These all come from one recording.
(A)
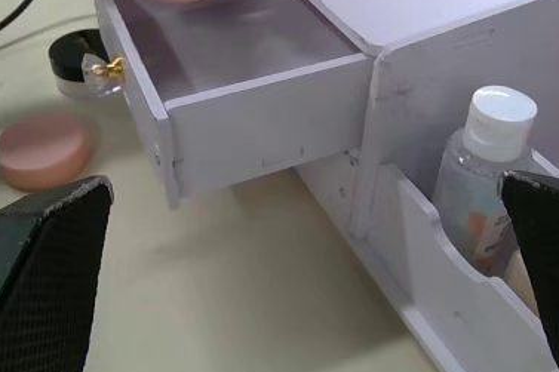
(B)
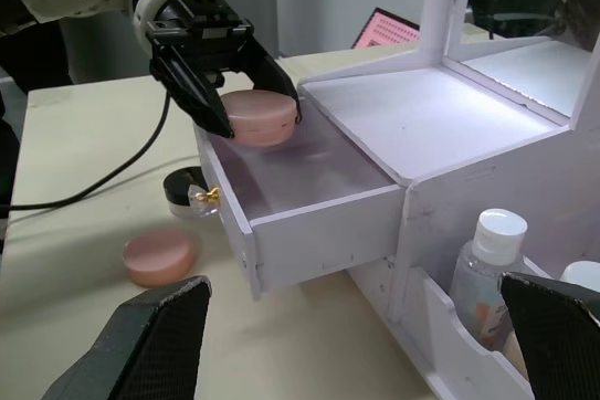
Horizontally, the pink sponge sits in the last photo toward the left.
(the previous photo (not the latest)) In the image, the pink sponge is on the left.
